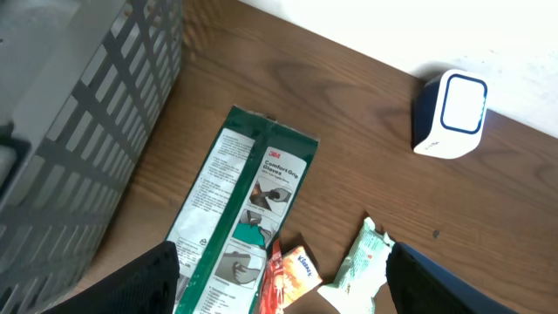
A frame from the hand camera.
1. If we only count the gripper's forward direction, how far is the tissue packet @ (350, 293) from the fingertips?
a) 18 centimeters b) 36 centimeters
a
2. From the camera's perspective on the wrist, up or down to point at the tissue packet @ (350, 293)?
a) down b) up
a
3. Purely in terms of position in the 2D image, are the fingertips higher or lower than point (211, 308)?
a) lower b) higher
b
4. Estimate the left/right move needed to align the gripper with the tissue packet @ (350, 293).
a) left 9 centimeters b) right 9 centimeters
b
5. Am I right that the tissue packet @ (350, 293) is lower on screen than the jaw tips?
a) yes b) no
a
